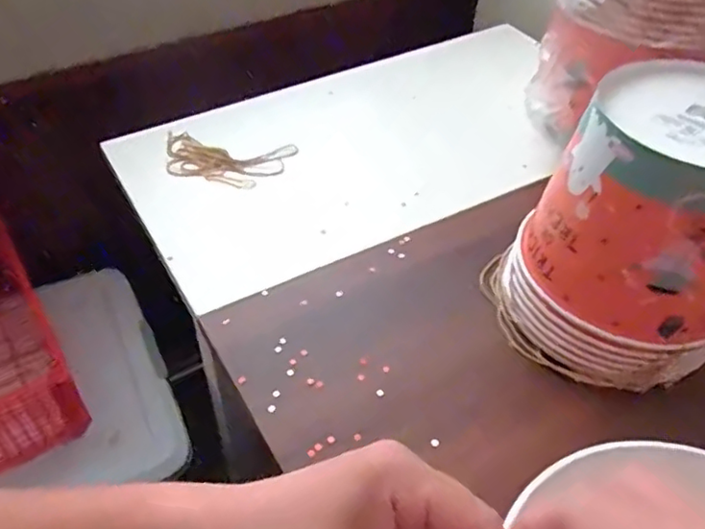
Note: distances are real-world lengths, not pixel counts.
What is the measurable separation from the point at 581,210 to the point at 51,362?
841mm

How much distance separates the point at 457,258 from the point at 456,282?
0.030 meters

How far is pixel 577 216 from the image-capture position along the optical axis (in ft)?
1.427

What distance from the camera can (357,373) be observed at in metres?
0.467

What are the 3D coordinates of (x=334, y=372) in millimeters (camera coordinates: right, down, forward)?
(-14, 83, 469)

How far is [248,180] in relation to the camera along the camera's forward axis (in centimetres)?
63.7

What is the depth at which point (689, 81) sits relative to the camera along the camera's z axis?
17.63 inches

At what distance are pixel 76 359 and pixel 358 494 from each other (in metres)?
0.993

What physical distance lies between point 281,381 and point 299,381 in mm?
13

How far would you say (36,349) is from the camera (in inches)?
36.91

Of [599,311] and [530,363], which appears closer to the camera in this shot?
[599,311]

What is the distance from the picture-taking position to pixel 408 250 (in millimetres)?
569

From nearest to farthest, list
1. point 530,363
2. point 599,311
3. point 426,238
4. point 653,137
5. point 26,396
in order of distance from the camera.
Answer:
1. point 653,137
2. point 599,311
3. point 530,363
4. point 426,238
5. point 26,396

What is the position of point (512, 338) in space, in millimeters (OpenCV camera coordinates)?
(126, 60, 505)

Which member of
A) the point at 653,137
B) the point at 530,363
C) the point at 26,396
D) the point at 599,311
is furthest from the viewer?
the point at 26,396

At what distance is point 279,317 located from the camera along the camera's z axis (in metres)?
0.505

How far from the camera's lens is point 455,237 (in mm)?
578

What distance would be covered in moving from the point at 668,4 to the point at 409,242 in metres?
0.293

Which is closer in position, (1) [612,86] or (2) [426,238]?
(1) [612,86]

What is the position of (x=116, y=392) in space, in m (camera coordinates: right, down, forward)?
(-0.433, 0.235, 1.104)

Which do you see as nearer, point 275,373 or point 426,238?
point 275,373

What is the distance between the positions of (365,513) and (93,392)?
1011 mm

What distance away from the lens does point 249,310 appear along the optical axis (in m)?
0.511
